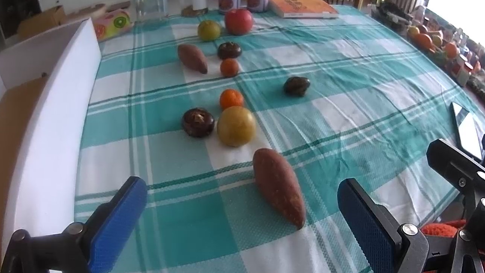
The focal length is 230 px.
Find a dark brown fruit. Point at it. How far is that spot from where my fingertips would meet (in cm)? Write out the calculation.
Where the fingertips would meet: pixel (240, 173), depth ≈ 13.1 cm
Dark brown fruit: pixel (228, 49), depth ≈ 42.1 cm
Forward = object depth − fingertip depth = 42.1 − 13.1 = 29.0 cm
Right of the fingertips ≈ -2.3 cm
Down from the fingertips ≈ -15.2 cm
Distance = √(forward² + right² + down²) = √(29.0² + (-2.3)² + (-15.2)²) = 32.8 cm
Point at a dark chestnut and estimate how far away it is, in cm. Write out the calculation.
Location: (196, 122)
Edge pixels: (198, 107), (198, 137)
Apparent size = 137 − 107 = 30 px
Physical size ≈ 3.9 cm
Depth = focal length × physical size ÷ apparent size = 230 × 3.9 ÷ 30 = 29.9 cm
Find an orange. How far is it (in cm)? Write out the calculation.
Location: (229, 97)
Edge pixels: (219, 100), (242, 96)
Apparent size = √((242 − 219)² + (100 − 96)²) = 23 px
Physical size ≈ 3.3 cm
Depth = focal length × physical size ÷ apparent size = 230 × 3.3 ÷ 23 = 33.0 cm
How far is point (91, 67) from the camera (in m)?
0.37
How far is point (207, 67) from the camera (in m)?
0.39
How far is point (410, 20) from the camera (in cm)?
83.3
